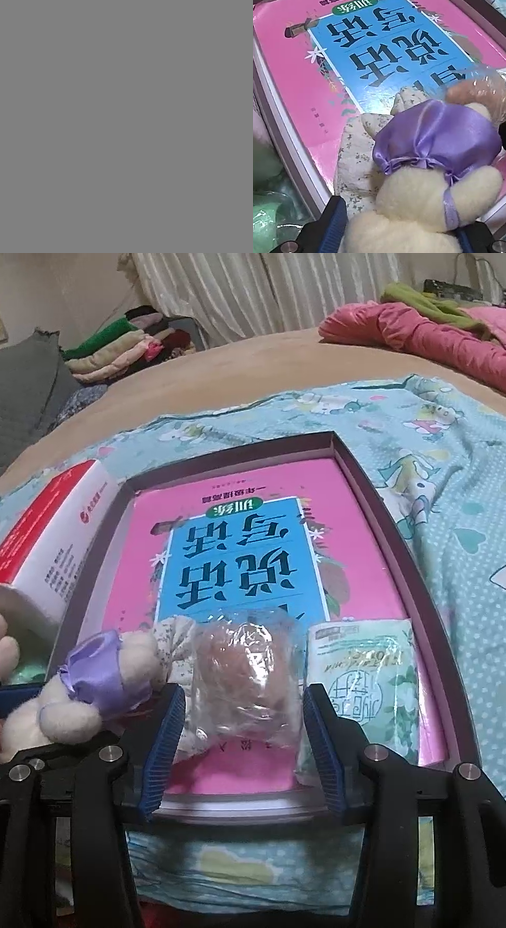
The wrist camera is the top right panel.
Prompt: What's the depth of the pink book near (291,47) in this frame?
Response: About 20 cm.

Prompt: What's the depth of the surface at (428,227) in this frame?
Response: About 8 cm.

Prompt: What's the depth of the purple satin dress near (438,140) in this frame?
Response: About 10 cm.

Prompt: What's the depth of the surface at (458,17) in this frame?
Response: About 23 cm.

Prompt: What's the depth of the surface at (290,9) in this frame?
Response: About 22 cm.

Prompt: What's the depth of the surface at (452,77) in this frame?
Response: About 19 cm.

